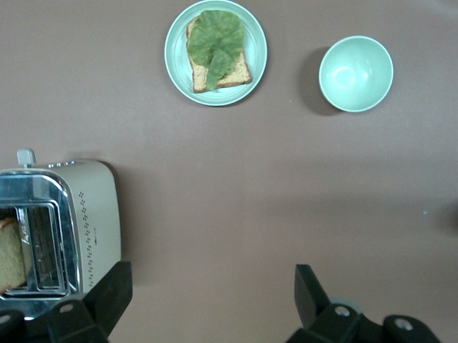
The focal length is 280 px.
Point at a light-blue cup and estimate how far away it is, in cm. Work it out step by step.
Location: (355, 75)
Endpoints: (356, 36), (356, 111)
Span in pixels = 111 − 36 = 75 px
Physical span ≈ 13.6 cm
Depth = focal length × physical span ÷ span in pixels = 280 × 13.6 ÷ 75 = 50.8 cm
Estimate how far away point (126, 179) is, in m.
0.598
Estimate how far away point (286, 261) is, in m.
0.616
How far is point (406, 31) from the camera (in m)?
0.543
